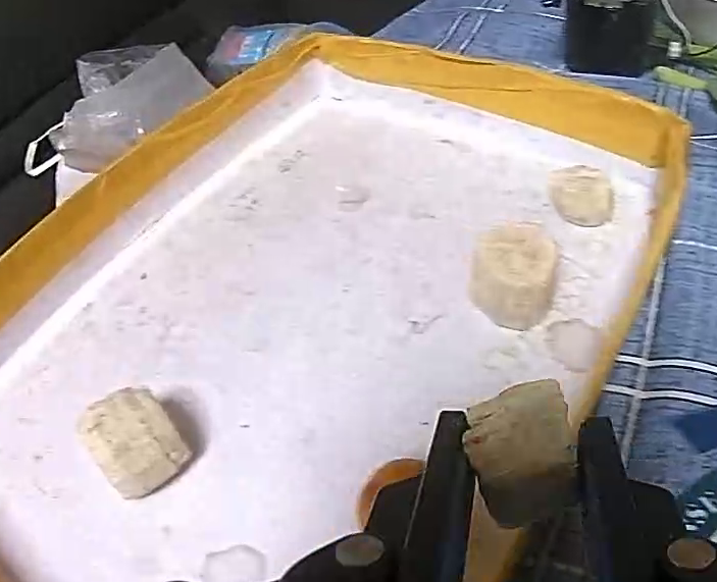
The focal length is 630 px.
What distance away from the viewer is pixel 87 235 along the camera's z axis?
27.6 cm

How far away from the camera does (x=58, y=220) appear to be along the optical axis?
0.26 metres

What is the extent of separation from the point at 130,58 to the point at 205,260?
1.823 ft

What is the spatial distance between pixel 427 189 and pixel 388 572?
242 millimetres

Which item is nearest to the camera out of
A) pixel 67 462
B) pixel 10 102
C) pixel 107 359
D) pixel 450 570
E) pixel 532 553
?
pixel 450 570

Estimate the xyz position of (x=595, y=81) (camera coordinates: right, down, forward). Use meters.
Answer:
(0.139, -0.129, 0.346)

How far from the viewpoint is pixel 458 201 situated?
0.29 meters

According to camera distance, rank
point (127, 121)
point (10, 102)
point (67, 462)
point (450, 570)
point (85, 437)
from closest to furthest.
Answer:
1. point (450, 570)
2. point (85, 437)
3. point (67, 462)
4. point (127, 121)
5. point (10, 102)

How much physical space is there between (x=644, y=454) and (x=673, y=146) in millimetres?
146

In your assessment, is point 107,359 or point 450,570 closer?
point 450,570

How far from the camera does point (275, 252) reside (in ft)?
0.93

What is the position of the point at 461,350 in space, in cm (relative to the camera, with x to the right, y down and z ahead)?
(3.8, 2.2, 23.1)

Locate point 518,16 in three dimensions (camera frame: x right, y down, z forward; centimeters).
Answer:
(11.2, -20.7, 43.0)

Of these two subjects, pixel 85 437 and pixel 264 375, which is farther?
pixel 264 375

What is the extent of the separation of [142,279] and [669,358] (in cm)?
22.9

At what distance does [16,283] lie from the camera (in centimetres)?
25.1

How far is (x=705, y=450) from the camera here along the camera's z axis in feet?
0.59

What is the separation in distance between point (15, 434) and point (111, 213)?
110 mm

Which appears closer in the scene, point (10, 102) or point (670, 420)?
point (670, 420)

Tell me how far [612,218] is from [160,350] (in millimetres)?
206

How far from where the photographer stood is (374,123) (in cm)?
34.4

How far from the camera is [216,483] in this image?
0.21 m

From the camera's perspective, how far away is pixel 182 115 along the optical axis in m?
0.30
